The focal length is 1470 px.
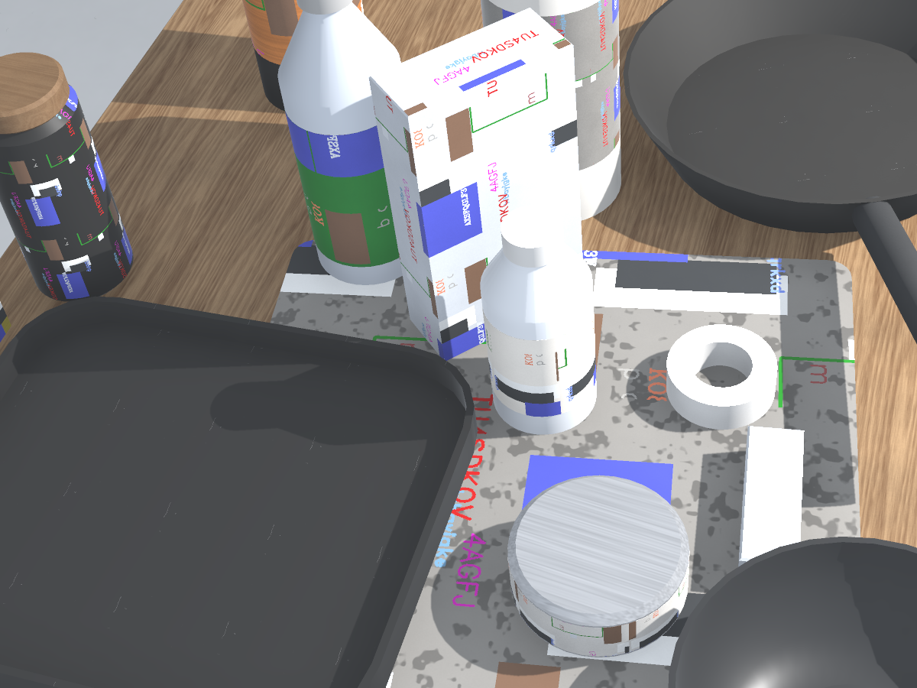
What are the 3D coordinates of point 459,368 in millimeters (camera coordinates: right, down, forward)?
(1, 13, 814)

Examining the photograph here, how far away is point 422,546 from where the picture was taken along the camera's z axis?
2.331 ft

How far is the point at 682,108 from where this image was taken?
941 millimetres

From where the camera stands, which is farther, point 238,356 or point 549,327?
point 238,356

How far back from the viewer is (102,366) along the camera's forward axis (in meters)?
0.836

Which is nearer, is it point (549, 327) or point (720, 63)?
point (549, 327)

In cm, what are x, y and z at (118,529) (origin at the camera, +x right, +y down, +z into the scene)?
(-17.6, 9.6, 75.7)

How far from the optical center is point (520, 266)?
0.706 metres

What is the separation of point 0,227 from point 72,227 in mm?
1282

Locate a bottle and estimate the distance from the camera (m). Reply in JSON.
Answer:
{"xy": [539, 325], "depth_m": 0.714}

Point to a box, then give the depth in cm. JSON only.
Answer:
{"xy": [474, 161], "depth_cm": 73.1}

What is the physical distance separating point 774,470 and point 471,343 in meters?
0.188

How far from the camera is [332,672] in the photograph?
0.688 m

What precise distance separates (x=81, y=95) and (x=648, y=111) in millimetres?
1507

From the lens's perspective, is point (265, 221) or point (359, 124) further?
point (265, 221)

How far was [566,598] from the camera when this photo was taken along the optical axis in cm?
66.7

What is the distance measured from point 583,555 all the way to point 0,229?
5.063ft

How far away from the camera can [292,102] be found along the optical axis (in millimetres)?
778

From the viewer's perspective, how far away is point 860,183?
2.884 feet
